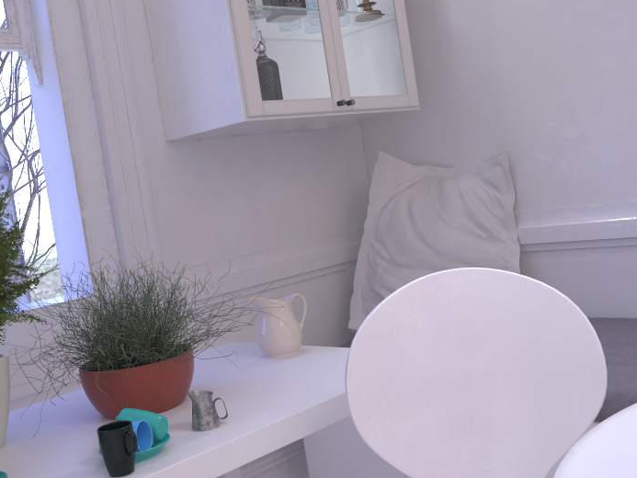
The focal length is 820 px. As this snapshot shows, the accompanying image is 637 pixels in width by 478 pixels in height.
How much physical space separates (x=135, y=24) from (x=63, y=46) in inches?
9.8

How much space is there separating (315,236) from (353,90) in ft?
2.06

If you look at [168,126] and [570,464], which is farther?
[168,126]

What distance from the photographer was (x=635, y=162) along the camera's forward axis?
250 cm

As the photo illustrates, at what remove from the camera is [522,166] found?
9.08 ft

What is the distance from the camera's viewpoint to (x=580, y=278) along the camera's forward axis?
269 cm

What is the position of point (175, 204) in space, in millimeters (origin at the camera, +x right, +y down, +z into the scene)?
(-454, -109, 2573)

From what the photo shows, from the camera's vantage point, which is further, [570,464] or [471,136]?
[471,136]

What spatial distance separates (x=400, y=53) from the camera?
280 centimetres

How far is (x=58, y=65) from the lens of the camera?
2351mm

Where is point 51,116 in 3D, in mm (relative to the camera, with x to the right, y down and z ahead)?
(-798, -366, 2411)

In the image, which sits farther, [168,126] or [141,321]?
[168,126]

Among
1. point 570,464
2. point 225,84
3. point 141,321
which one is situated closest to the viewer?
point 570,464

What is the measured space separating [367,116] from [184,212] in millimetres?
721

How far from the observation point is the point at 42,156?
248 cm

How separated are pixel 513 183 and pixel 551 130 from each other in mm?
229

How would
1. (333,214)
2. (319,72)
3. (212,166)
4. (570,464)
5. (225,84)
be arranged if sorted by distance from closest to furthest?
(570,464) < (225,84) < (319,72) < (212,166) < (333,214)

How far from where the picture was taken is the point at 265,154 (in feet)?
9.38

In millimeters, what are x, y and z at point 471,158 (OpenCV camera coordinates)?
(543, -287, 2903)

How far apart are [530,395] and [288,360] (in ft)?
2.29

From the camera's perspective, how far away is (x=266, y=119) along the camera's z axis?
92.6 inches

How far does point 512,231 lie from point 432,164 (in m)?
0.41

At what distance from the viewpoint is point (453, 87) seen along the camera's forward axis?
2.91m
